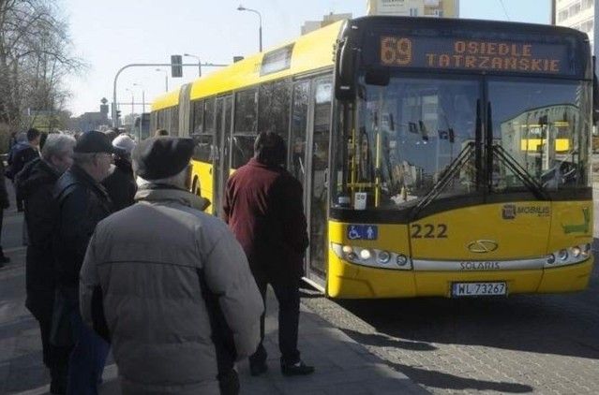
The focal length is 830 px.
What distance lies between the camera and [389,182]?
7.71 meters

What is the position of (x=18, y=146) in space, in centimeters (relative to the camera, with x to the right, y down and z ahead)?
(-489, -89, 1436)

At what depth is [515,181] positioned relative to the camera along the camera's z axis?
7872 mm

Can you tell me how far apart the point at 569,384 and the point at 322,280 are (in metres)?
2.82

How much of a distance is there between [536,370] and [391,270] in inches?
64.0

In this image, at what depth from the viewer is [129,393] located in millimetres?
3116

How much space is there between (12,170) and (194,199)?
12.2 m

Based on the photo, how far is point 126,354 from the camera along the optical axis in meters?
3.09

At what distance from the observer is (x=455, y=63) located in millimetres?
7877

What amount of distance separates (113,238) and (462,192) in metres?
5.22

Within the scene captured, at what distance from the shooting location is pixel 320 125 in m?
8.48

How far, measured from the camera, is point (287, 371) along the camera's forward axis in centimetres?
603

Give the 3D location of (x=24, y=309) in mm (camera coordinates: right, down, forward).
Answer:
(-2880, 1175, 8654)

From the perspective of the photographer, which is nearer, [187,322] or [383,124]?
[187,322]

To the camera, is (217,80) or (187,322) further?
(217,80)

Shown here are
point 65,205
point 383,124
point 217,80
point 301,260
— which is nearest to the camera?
point 65,205

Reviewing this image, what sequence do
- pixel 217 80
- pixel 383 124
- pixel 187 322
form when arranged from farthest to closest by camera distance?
pixel 217 80 → pixel 383 124 → pixel 187 322

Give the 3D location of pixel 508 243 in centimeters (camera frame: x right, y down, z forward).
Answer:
(199, 44, 787)

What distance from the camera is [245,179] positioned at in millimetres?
6015

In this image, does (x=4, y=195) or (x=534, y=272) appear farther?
(x=4, y=195)

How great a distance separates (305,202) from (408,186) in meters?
1.50

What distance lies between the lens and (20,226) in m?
17.2

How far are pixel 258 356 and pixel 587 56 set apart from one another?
455cm
